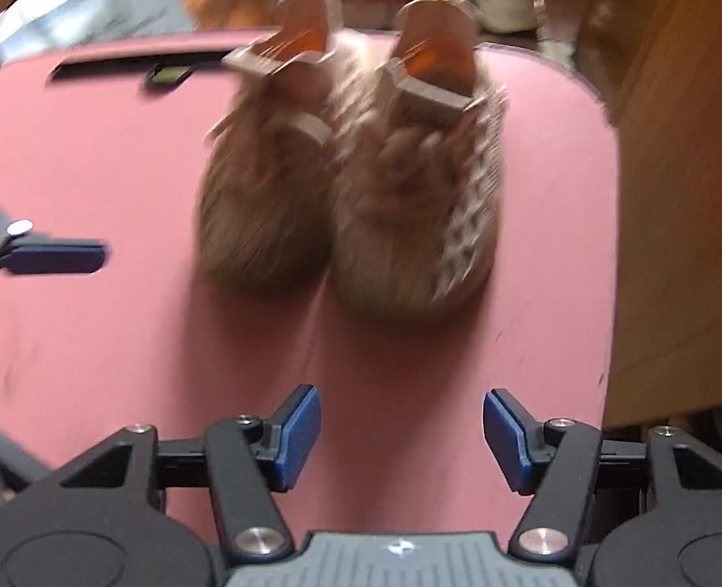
1. Are the camera and the spot at (455, 423) more than 4 in apart? Yes or no?
yes
2. Depth of the spot at (224, 176) from the viewer? Use a full sentence.
The distance from the camera to the spot at (224, 176) comes out to 8.5 in.
3. Would you say the spot at (71, 37) lies more than 10 in from where the camera is? Yes or no?
yes
4. Is the spot at (413, 408) at less than 3 in from the camera? Yes or no?
no
5. How far away from the viewer does the spot at (447, 79) sit? Use a full sentence.
The z-distance from the camera to the spot at (447, 79) is 7.9 in.
